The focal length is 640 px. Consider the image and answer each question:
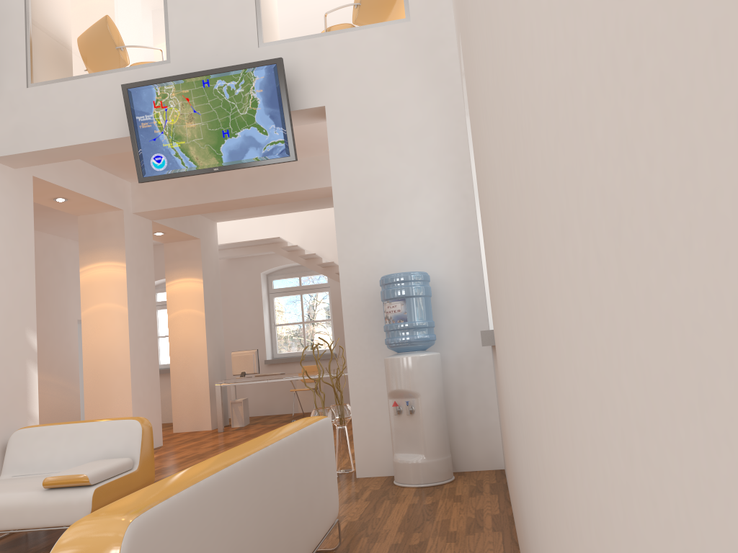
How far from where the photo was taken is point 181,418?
990 centimetres

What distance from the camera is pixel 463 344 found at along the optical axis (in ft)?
16.0

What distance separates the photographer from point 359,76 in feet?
17.2

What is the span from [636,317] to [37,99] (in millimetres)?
6484

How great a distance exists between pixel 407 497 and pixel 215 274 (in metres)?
7.23

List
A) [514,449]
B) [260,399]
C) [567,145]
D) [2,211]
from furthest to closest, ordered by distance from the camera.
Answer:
[260,399] > [2,211] > [514,449] > [567,145]

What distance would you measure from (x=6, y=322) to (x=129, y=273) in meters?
2.23

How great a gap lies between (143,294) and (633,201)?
8.53 meters

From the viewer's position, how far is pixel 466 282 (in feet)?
16.1

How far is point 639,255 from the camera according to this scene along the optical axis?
0.88 ft

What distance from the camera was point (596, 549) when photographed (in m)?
0.49

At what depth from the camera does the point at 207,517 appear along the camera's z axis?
1585 millimetres

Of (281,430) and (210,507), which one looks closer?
(210,507)

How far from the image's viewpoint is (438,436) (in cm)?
444

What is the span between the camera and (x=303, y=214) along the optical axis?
1193cm

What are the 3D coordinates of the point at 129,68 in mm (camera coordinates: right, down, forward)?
(-2111, -1838, 5631)

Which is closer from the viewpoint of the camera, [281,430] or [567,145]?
[567,145]

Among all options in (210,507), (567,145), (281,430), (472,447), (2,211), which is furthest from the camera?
(2,211)

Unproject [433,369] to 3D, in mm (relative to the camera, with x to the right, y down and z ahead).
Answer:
(455, 653, 4504)

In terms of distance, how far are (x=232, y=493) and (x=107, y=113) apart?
15.6 ft

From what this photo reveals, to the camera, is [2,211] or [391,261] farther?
[2,211]

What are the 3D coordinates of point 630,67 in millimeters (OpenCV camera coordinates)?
(103, -82, 251)

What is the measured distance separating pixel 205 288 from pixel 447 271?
6.12 meters
